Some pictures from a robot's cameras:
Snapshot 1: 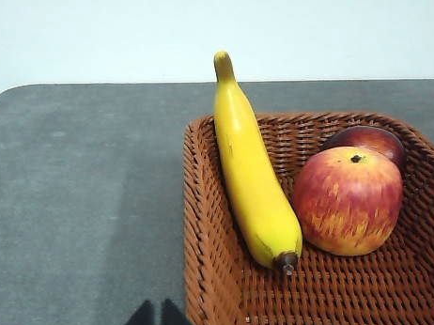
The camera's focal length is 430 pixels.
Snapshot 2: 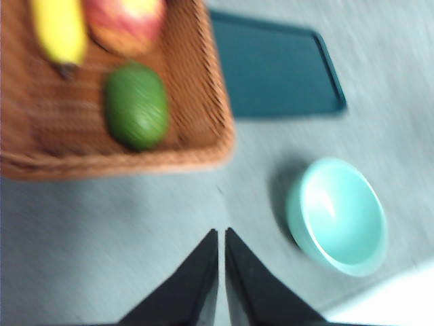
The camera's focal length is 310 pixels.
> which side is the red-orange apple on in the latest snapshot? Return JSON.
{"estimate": "left"}
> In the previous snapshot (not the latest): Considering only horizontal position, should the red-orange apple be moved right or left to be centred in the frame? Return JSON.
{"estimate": "left"}
